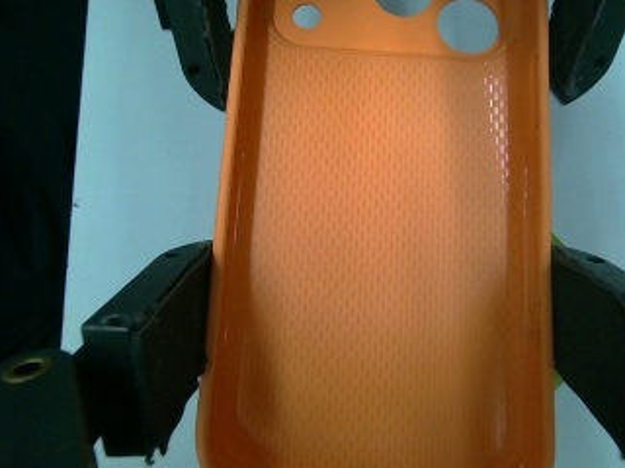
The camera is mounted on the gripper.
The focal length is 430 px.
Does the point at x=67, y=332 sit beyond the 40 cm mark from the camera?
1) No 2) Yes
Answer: 1
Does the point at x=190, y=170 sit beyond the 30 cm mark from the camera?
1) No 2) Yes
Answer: 1
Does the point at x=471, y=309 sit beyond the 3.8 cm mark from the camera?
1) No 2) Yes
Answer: 2
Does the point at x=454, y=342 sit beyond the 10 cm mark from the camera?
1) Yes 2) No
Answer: 2
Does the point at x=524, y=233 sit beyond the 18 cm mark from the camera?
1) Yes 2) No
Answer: 2
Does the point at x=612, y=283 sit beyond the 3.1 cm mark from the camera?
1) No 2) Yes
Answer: 2
